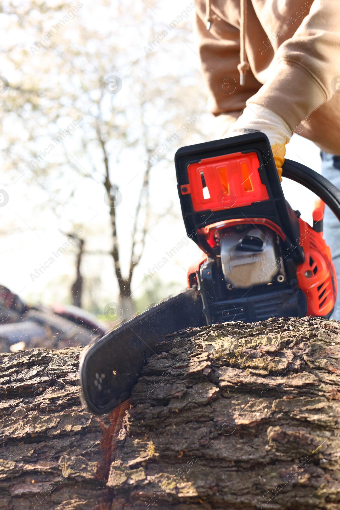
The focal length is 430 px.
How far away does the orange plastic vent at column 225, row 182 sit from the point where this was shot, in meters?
Somewhere near 0.624 meters.
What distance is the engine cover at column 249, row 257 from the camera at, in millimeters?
The depth is 636 millimeters.
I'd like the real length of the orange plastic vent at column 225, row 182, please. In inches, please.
About 4.5 inches.
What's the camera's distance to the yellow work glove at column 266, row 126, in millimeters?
Around 660 millimeters.
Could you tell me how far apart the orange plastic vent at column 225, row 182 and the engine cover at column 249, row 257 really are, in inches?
Just about 4.6 inches.
